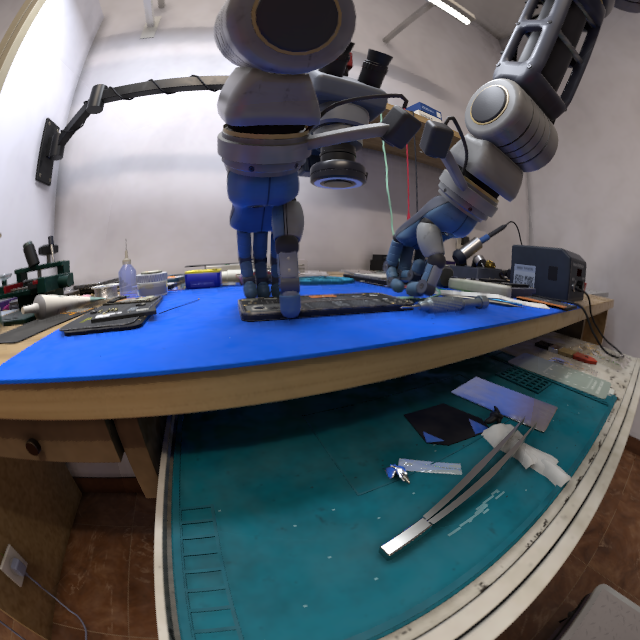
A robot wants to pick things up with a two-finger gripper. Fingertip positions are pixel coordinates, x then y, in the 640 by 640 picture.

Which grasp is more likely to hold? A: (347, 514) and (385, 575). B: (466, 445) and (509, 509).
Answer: B

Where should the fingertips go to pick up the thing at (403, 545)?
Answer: [[462, 459], [498, 503]]

